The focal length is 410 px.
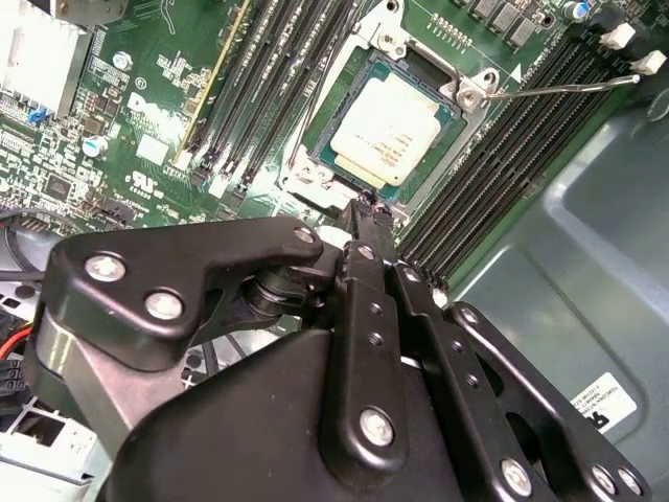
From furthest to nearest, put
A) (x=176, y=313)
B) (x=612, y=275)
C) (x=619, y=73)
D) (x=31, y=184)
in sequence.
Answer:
(x=31, y=184)
(x=619, y=73)
(x=612, y=275)
(x=176, y=313)

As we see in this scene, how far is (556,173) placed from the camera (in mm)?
216

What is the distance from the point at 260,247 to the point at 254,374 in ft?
0.120

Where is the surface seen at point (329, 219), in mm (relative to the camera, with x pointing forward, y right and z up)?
(228, -2, 16)

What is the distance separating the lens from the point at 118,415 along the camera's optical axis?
61mm

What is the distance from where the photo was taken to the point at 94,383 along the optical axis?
0.212 ft

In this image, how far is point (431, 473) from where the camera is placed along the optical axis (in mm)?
68

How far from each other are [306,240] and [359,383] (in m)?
0.052

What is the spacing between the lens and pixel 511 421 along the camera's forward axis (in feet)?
0.337

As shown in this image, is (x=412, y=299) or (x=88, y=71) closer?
(x=412, y=299)

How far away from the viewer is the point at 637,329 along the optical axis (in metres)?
0.145

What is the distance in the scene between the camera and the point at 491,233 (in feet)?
0.762

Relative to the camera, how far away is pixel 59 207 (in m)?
0.222

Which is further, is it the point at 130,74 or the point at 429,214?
the point at 429,214

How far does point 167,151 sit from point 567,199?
20.5 centimetres

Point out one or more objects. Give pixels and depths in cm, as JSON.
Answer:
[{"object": "cpu", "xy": [389, 128], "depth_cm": 19.6}, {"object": "motherboard", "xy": [158, 105], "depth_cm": 19.7}]

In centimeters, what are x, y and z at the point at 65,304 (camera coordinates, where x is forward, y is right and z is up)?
(6.5, -4.3, -0.9)

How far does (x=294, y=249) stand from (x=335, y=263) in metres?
0.020
